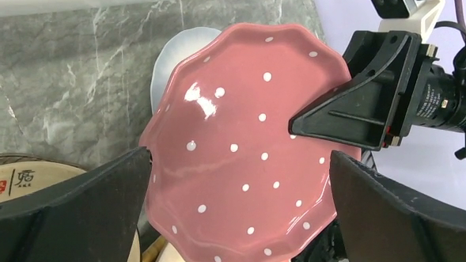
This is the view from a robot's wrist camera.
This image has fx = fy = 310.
- Would the plate at (240, 196) remain out ahead of the end effector after it moves 1 centimetre forward? Answer yes or no.
- Yes
- gripper axis vs the plate at (240, 196): inside 4.6 centimetres? Answer yes or no.
- No
